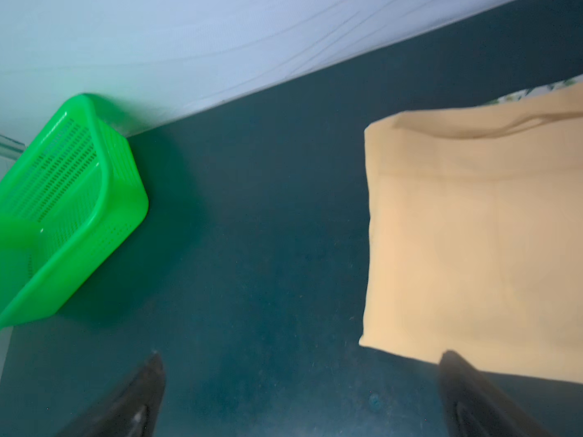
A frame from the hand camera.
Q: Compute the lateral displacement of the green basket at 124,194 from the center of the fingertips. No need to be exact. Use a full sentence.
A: Taken left-right from the claw, the green basket at 124,194 is located 25 centimetres to the left.
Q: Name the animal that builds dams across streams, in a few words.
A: The beaver
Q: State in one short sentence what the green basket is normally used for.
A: It is normally used for holding or carrying things.
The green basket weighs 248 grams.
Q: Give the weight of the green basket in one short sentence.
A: The green basket weighs 248 grams.
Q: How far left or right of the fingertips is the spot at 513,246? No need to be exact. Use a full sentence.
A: The lateral move that lines the hand up with the spot at 513,246 is 18 centimetres to the right.
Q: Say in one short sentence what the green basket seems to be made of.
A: The green basket seems to be made of plastic.
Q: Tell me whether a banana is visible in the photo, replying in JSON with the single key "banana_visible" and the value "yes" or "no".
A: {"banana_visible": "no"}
